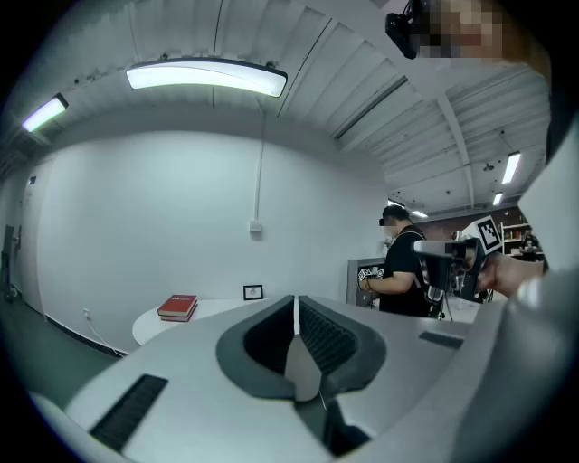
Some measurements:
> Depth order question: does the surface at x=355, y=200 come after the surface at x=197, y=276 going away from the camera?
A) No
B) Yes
B
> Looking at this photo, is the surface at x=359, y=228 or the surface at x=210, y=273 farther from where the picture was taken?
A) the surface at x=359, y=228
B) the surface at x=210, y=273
A
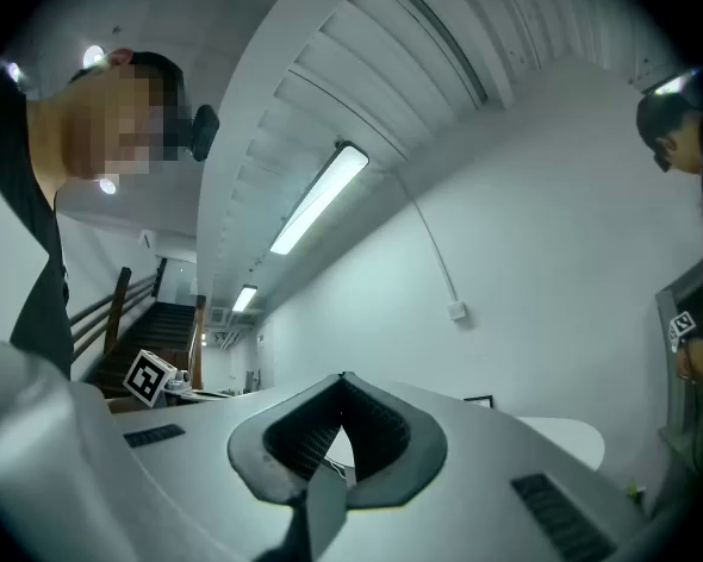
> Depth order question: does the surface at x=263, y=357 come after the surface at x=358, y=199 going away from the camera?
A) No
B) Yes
B
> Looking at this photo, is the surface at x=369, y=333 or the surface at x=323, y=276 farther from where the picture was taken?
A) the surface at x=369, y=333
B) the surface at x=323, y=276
B
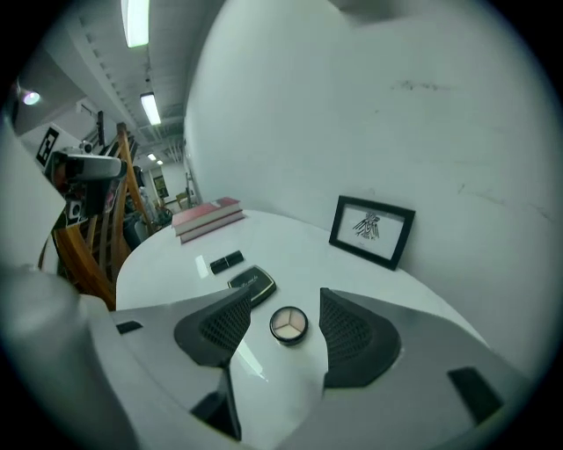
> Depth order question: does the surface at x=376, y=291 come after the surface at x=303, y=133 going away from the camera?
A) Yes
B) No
B
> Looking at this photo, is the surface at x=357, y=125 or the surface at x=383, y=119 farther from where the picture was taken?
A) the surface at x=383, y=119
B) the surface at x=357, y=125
B
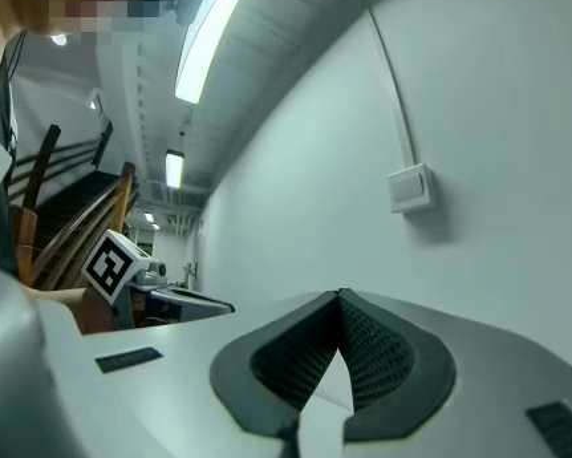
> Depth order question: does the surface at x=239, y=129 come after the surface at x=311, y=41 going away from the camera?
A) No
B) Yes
B
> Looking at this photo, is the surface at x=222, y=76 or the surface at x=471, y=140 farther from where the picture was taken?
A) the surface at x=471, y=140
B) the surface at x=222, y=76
B
